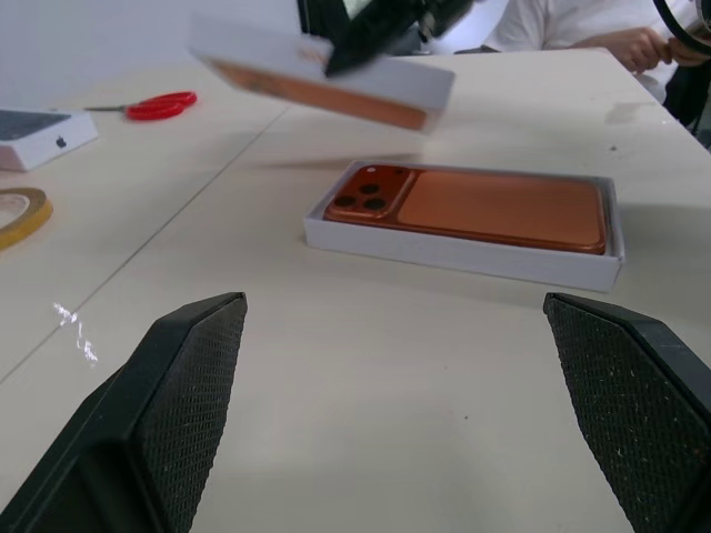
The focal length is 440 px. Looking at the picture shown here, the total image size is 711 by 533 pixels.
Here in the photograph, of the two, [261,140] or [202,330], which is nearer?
[202,330]

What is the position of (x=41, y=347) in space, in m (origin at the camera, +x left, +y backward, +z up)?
(0.170, -0.235, -0.042)

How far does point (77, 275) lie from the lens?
0.286 m

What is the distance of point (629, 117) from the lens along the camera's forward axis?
418 millimetres

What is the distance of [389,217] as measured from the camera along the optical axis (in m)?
0.266

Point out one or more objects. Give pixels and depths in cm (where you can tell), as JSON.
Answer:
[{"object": "phone", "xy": [488, 205]}, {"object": "shallow white box", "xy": [444, 248], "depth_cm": 25.0}, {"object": "lid", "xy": [333, 83], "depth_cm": 30.1}]

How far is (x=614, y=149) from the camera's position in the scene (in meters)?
0.361

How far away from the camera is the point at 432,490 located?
0.150 m

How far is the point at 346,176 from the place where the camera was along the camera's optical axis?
12.25 inches

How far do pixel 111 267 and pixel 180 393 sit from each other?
0.261 metres

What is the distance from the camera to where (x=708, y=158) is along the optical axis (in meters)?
0.337

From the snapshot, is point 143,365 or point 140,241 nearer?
point 143,365

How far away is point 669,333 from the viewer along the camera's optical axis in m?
0.073

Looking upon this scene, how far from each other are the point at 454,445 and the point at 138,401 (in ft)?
0.434

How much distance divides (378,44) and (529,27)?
817 millimetres

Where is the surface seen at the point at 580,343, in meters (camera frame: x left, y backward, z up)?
(-0.046, -0.089, -0.015)

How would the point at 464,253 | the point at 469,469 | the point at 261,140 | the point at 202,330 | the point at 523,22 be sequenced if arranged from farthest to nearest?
1. the point at 523,22
2. the point at 261,140
3. the point at 464,253
4. the point at 469,469
5. the point at 202,330
